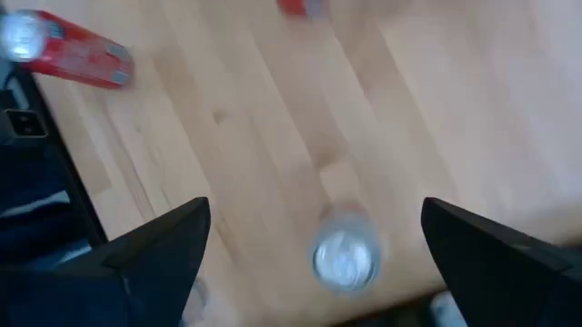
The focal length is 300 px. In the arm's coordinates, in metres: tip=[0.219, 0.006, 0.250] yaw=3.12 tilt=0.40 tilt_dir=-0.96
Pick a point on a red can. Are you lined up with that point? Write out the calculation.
Red can: pixel (67, 55)
Where the gripper would land: (351, 170)
Gap right in the image ~ -0.298 m
Gap up in the image ~ 0.125 m
Image right, in the arm's axes = (cos(yaw), sin(yaw)) = (cos(3.12), sin(3.12)) = (-1.000, 0.022)
Image up, in the arm's axes = (-sin(yaw), cos(yaw)) = (-0.022, -1.000)
Move = gap right * image right + gap up * image up = -0.298 * (-1.000, 0.022) + 0.125 * (-0.022, -1.000) = (0.295, -0.132) m
Goal = tip + move = (0.219, 0.006) + (0.295, -0.132) = (0.514, -0.126) m
Length of the move = sqrt(0.295**2 + (-0.132)**2) = 0.323 m
Lined up (within 0.02 m)? 0.323 >= 0.02, so no
